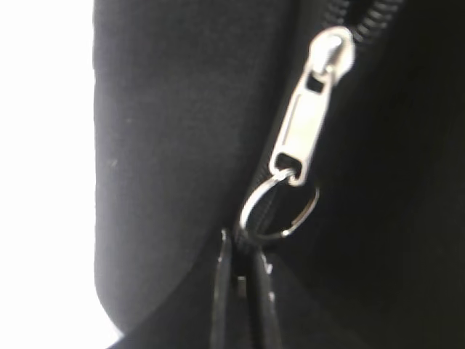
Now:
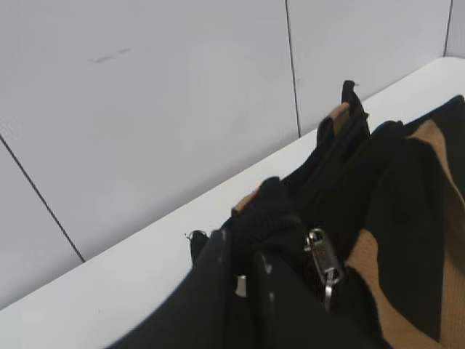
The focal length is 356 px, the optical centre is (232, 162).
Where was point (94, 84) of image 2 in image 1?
out of view
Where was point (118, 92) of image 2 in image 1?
out of view
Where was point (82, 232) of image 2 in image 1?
out of view
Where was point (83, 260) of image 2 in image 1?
out of view
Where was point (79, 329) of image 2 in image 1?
out of view
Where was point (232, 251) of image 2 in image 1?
on the gripper
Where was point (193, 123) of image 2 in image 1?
out of view
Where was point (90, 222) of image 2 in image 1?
out of view
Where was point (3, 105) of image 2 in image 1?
out of view
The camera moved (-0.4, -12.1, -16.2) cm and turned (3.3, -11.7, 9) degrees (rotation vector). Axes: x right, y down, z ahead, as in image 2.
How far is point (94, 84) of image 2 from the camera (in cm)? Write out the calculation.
Match in image 1: out of view, so can't triangulate
Estimated depth ≈ 39.8 cm
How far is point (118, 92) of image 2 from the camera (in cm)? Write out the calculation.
Match in image 1: out of view, so can't triangulate
Estimated depth ≈ 41.8 cm
